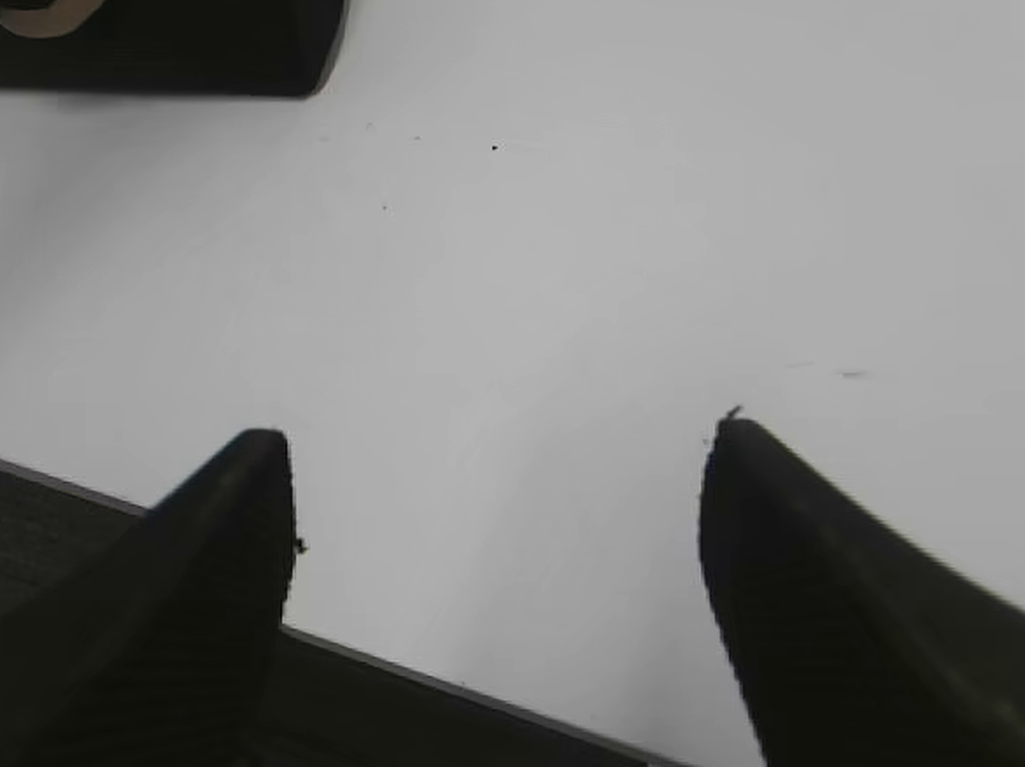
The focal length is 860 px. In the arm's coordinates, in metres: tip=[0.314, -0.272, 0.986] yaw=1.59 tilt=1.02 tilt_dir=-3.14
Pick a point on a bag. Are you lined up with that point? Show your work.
Bag: at (155, 13)
Going straight down, the gripper lands at: (473, 736)
Offset right in the picture ≈ -0.169 m
Offset up in the picture ≈ 0.343 m
Picture right, in the arm's axes = (cos(yaw), sin(yaw)) = (cos(1.59), sin(1.59)) = (-0.019, 1.000)
Picture up, in the arm's axes = (-sin(yaw), cos(yaw)) = (-1.000, -0.019)
Move = offset right × picture right + offset up × picture up = -0.169 × (-0.019, 1.000) + 0.343 × (-1.000, -0.019) = (-0.340, -0.176) m
Target = tip + move = (0.314, -0.272) + (-0.340, -0.176) = (-0.026, -0.448) m
Distance to move = √((-0.340)² + (-0.176)²) = 0.383 m
Lined up (within 0.02 m)? 0.383 ≥ 0.02, so no
